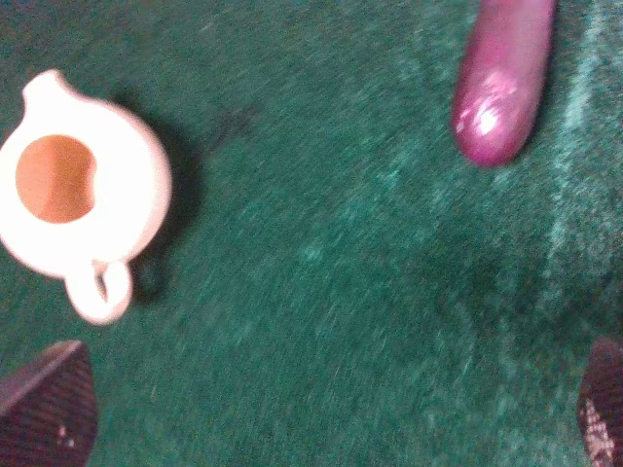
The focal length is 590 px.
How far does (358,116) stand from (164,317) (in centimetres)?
16.7

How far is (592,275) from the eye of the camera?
340 millimetres

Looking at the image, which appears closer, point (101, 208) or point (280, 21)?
point (101, 208)

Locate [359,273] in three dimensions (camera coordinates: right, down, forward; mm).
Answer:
(24, 21, 348)

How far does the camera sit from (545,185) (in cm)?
34.8

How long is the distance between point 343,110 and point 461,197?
0.09 m

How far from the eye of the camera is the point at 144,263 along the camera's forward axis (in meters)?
0.36

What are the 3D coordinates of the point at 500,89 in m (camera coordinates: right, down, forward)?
(0.095, -0.079, 0.315)

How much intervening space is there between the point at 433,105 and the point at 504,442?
19.7 cm

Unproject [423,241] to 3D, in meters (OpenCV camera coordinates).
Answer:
(0.061, 0.002, 0.348)

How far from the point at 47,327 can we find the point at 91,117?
0.13 metres

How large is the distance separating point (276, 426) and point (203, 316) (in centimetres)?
7.6

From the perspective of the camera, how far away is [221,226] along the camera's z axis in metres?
0.36

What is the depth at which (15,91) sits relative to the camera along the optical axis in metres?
0.38

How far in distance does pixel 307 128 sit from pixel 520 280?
0.15 m

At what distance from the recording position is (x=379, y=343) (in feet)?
1.12

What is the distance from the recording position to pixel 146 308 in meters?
0.35

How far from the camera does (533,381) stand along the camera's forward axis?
335 mm

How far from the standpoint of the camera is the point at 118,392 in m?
0.35
